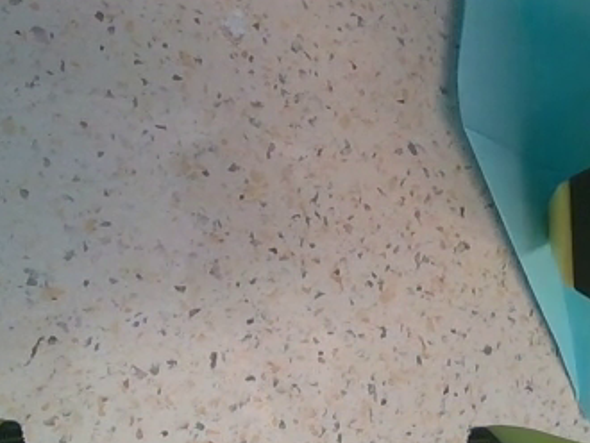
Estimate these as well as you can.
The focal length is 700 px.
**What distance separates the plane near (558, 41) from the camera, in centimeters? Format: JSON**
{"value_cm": 26.3}

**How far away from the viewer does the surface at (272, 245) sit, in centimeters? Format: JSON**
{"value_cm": 20.3}

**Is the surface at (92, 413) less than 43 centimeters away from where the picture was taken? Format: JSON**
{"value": true}

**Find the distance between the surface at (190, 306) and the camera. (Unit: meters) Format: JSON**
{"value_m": 0.188}

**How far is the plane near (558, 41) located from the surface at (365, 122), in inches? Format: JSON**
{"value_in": 3.6}

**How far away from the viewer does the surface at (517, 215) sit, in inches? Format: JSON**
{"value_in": 10.1}

